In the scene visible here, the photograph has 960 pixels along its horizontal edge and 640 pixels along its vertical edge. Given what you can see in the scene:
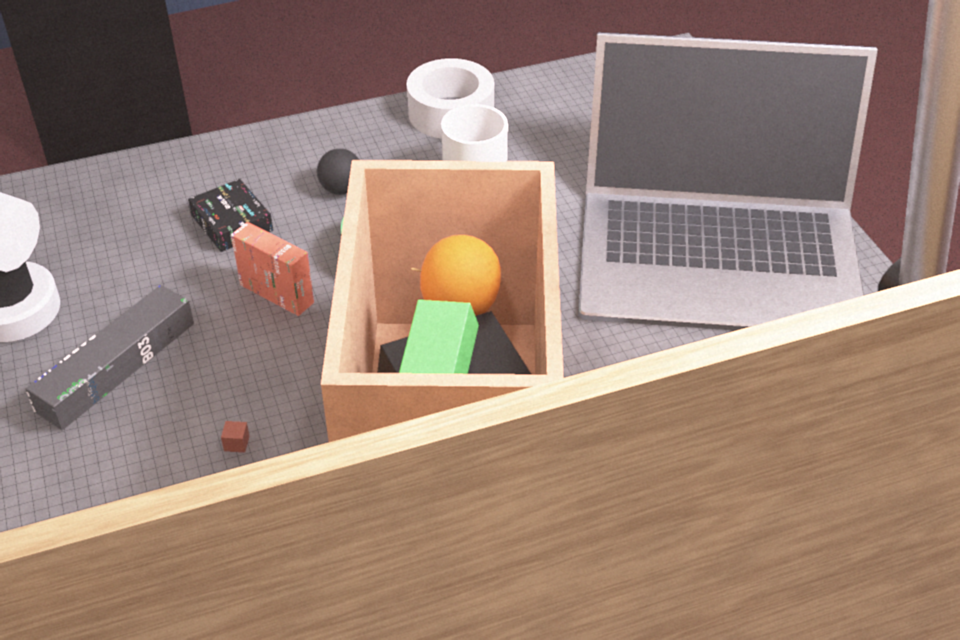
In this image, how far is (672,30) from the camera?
3.52 meters

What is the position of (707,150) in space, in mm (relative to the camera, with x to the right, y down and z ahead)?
(272, -203, 1498)

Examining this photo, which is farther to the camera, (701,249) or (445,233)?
(701,249)

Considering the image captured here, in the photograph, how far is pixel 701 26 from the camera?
3.54 metres

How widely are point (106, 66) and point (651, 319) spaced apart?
6.490 ft

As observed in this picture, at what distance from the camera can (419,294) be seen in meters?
1.36

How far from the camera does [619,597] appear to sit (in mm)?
929

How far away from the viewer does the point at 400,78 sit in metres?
3.35

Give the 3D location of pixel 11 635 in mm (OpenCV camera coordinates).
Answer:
(-266, 179, 712)

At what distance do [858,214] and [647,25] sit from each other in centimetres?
92.6

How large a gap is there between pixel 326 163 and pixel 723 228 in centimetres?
48.3

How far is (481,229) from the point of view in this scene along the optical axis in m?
1.29

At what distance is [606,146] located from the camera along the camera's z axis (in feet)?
4.95

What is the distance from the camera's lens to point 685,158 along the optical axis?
1505 mm

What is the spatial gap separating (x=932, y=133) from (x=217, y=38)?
2767 mm

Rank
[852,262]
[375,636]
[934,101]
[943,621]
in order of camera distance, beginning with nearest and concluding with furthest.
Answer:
1. [375,636]
2. [934,101]
3. [943,621]
4. [852,262]

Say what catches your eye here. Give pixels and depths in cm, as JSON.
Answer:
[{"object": "cube", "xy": [235, 436], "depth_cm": 125.0}, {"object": "box", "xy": [228, 212], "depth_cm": 148.6}]

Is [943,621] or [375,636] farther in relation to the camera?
[943,621]
